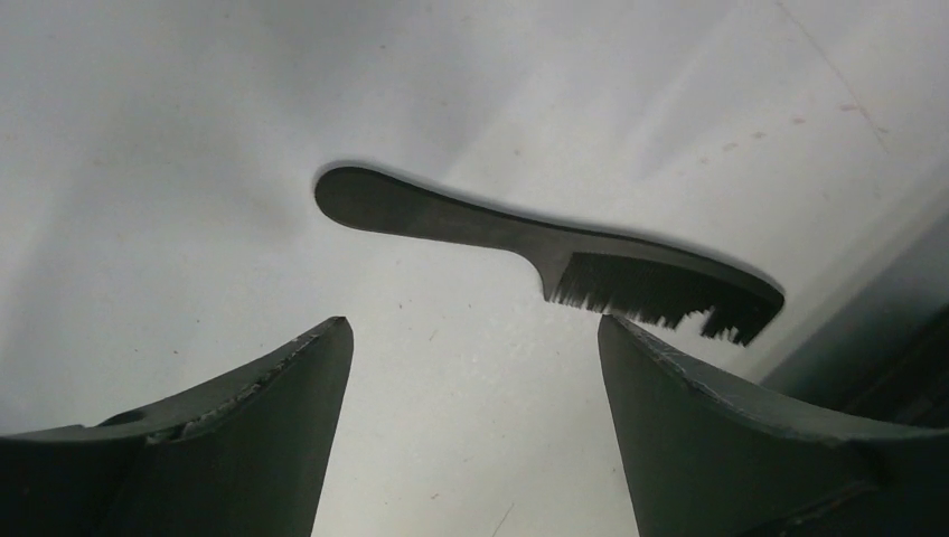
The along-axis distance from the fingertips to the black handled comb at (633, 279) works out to 42 mm.
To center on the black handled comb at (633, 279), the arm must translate right.
